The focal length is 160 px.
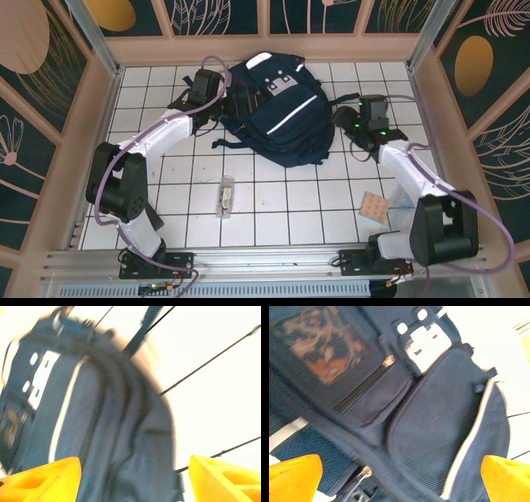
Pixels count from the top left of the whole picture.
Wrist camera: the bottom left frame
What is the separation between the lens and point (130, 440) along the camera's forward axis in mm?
194

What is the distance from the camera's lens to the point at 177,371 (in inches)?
8.68

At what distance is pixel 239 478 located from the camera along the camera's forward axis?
2.75 inches

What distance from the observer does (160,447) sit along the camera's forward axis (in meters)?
0.19

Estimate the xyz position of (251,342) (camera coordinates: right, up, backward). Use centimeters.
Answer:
(13.4, 7.0, -17.7)

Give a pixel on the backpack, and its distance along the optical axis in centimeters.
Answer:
[102,429], 19.3 centimeters

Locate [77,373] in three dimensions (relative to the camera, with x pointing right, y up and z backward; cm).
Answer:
(-7.2, 4.3, -21.7)

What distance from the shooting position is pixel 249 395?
0.17 metres

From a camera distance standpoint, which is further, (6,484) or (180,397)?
(180,397)

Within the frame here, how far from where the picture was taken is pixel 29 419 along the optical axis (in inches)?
12.37

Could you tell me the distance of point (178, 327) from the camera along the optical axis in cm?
22.5

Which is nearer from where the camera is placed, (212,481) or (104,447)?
(212,481)

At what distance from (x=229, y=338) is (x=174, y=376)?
7.7cm

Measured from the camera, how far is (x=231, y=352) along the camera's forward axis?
187mm

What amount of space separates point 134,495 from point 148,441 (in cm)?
6.7

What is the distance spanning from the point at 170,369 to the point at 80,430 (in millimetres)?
147

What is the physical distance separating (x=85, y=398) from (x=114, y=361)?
61mm

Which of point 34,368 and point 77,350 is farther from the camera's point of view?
point 34,368
